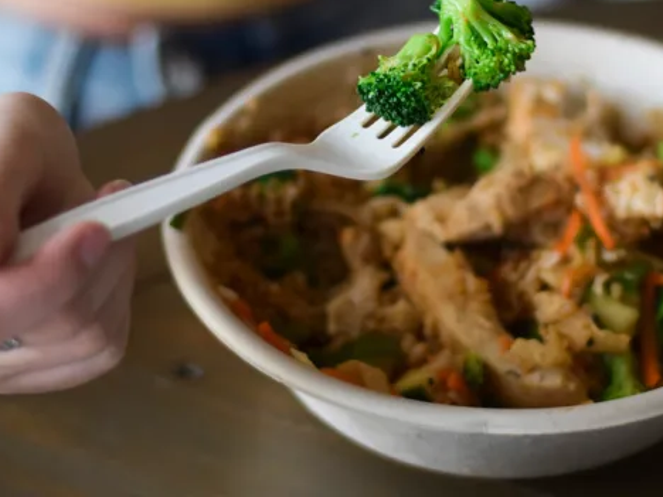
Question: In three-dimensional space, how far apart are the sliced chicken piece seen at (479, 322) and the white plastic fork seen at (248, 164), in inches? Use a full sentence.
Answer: The distance of the sliced chicken piece seen at (479, 322) from the white plastic fork seen at (248, 164) is about 3.8 inches.

